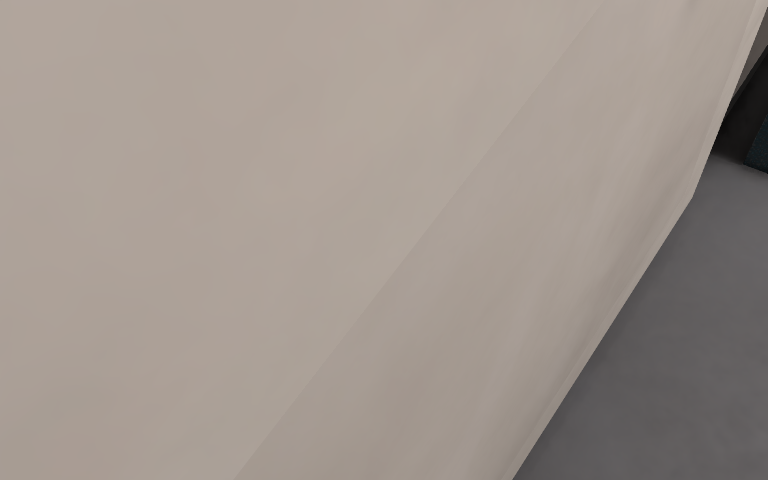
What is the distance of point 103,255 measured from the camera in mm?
152

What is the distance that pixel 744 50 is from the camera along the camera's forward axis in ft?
2.90

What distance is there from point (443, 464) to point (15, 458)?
49.0cm

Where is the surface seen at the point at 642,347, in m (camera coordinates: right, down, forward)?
(0.563, 0.234, 1.243)

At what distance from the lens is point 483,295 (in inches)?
16.84

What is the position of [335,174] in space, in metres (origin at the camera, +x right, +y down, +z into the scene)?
(-0.018, -0.025, 0.215)

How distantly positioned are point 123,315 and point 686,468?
48.71 inches

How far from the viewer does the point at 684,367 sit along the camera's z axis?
1.20 metres

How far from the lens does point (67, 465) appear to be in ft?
0.58

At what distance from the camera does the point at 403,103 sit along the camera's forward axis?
0.748 ft

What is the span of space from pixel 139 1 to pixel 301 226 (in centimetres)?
10.1

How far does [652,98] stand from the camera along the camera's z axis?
0.56m

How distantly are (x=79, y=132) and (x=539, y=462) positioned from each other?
122.8cm

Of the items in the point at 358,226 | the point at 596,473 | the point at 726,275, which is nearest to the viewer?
the point at 358,226

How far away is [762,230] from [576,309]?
0.79m

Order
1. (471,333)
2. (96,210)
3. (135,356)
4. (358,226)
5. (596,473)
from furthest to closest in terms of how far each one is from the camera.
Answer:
(596,473)
(471,333)
(358,226)
(135,356)
(96,210)

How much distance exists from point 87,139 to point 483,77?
0.613 feet

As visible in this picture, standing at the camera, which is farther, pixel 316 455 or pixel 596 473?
pixel 596 473

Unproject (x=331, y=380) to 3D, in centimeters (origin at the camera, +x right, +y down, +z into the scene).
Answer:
(-2.7, 7.2, 29.4)

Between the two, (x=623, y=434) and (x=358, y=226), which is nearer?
(x=358, y=226)

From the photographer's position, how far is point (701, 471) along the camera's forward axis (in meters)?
1.11

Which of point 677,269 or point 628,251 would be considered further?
point 677,269

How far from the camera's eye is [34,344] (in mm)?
148
